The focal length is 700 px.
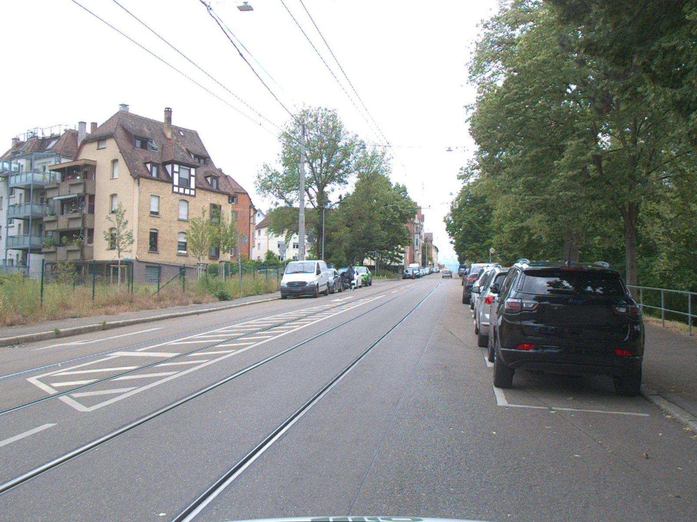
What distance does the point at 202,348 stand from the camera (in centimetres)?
1297

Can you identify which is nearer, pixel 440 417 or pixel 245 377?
pixel 440 417

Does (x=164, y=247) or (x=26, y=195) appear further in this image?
(x=26, y=195)

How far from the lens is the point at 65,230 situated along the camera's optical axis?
66.2 meters

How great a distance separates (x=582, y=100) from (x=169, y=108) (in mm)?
53455

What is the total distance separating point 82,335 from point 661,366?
12.5m

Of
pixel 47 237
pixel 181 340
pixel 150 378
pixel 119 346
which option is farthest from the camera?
pixel 47 237

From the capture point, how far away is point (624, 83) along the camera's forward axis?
14017mm

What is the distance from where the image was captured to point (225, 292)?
105 feet

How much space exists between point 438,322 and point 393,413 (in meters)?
12.4

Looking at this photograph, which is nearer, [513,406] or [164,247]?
[513,406]

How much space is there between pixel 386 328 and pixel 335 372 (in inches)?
290

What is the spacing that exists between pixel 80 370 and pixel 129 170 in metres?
55.3

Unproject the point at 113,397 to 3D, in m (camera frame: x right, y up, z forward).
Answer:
(-2.77, -1.54, 8.21)

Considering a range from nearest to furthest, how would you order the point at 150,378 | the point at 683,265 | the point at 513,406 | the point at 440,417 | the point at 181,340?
the point at 440,417 < the point at 513,406 < the point at 150,378 < the point at 181,340 < the point at 683,265

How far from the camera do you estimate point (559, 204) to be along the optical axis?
23385mm

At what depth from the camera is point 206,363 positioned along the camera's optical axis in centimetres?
1090

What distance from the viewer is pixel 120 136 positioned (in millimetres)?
64051

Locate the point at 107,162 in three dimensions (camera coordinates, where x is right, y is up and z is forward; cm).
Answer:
(-2223, 865, 6427)

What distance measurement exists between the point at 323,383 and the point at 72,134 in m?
72.7

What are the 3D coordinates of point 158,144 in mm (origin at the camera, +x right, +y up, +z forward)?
(-18488, 10851, 67968)

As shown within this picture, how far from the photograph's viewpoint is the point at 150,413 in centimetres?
736

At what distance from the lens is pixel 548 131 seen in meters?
23.9
